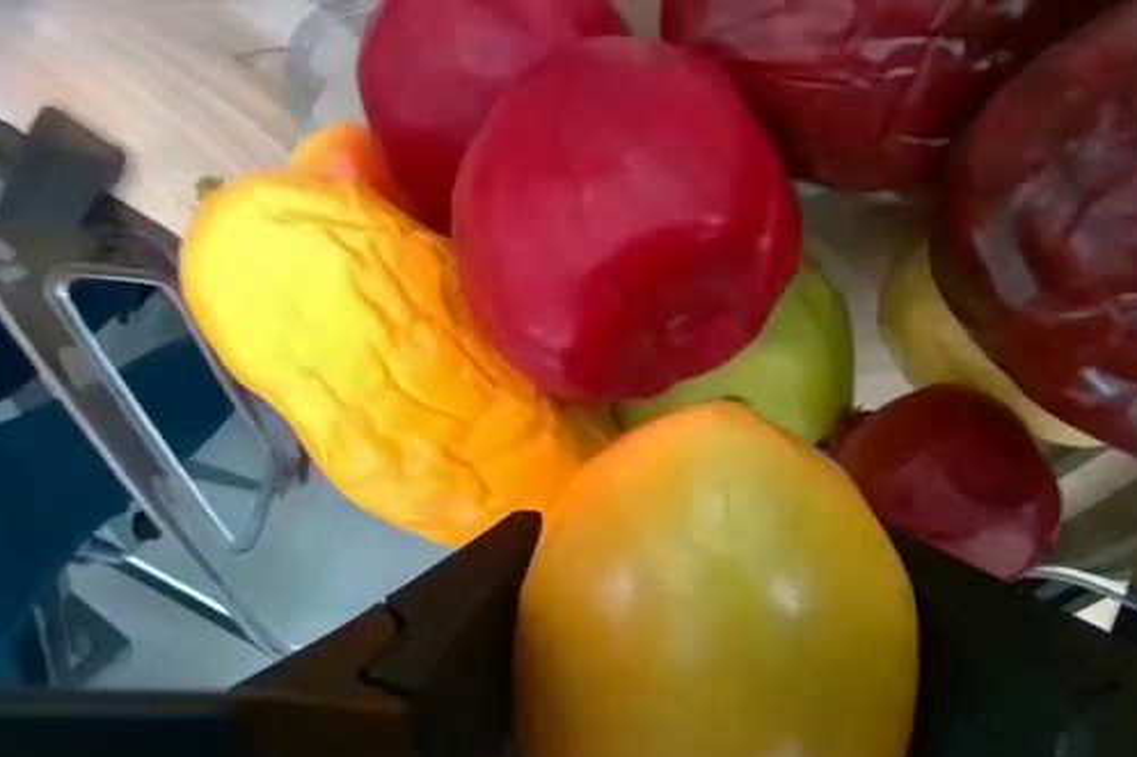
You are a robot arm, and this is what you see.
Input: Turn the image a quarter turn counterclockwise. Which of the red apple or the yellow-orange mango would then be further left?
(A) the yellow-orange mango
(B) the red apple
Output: (B)
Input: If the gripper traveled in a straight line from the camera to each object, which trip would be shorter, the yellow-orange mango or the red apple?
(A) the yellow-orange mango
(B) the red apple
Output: (A)
